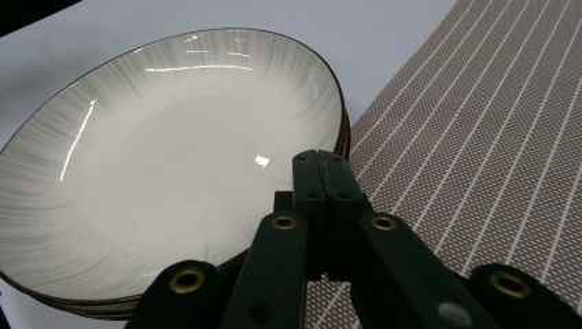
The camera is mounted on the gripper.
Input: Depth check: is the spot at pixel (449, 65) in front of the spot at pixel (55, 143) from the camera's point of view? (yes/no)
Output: No
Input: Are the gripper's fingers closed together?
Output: Yes, they are.
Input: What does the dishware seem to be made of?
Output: It seems to be made of glazed ceramic.
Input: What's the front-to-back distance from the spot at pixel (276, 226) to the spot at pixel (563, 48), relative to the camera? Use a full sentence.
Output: The distance from the camera to the spot at pixel (563, 48) minus the distance to the spot at pixel (276, 226) comes out to 13.5 cm.
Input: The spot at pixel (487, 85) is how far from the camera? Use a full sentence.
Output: From the look of it, the spot at pixel (487, 85) is 19.4 cm from the camera.
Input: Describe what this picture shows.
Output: A dark robot gripper is held over the edge of a stack of pale, dark-rimmed plates on a white surface, next to a striped woven mat.
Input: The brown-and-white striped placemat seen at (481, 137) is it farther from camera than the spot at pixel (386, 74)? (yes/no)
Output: No
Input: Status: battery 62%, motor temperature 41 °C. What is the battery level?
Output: The battery level is 62%.
